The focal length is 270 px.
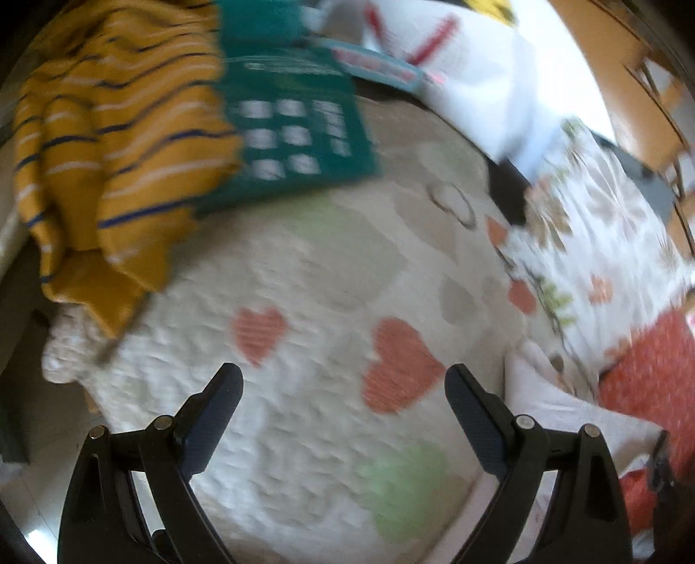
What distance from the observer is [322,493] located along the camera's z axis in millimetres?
151

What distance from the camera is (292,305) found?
206 mm

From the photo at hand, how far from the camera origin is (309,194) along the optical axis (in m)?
0.269

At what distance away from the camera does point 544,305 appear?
408mm

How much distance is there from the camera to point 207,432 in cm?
7.1

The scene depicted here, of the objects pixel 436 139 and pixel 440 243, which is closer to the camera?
pixel 440 243

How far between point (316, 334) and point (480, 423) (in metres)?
0.148

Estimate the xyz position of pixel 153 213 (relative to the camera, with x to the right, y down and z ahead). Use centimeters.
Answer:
(-10.4, -4.2, 11.5)

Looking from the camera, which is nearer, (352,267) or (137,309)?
(137,309)

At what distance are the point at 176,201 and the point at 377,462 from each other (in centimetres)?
22.5

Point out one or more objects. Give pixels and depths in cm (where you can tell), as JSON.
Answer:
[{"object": "mustard striped sweater", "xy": [117, 143]}, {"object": "white bag", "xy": [469, 87], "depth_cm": 36.7}, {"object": "orange-red cushion", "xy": [652, 373]}, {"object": "quilt", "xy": [304, 390], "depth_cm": 18.2}, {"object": "floral cloth", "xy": [607, 243]}, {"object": "green packet", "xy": [294, 130], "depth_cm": 23.4}]

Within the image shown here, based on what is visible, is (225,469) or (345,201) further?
(345,201)

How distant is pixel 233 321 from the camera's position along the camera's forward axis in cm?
18.0

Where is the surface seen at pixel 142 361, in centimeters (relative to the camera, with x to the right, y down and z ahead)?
(-14.2, 5.0, 14.4)

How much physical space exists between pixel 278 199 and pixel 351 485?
0.853ft

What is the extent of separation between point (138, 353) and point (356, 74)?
1.512 ft

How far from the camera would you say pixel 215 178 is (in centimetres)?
14.2

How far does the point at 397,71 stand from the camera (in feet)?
1.122
